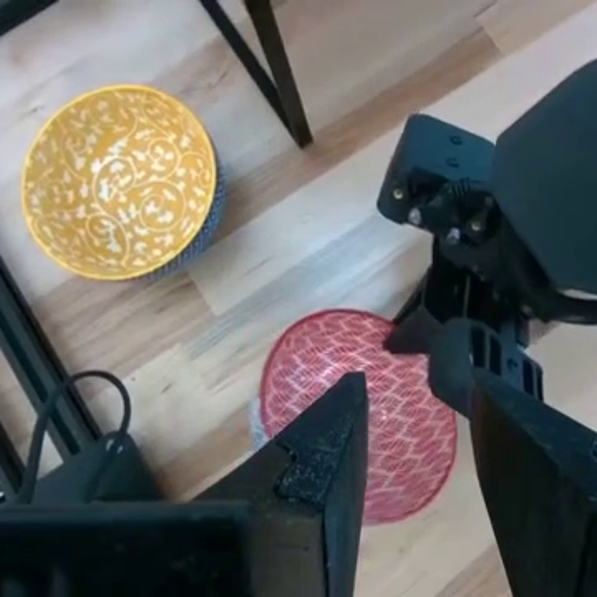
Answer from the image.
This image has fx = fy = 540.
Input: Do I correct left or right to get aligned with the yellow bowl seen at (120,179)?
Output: left
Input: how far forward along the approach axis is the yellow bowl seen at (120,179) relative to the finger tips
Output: 28.1 centimetres
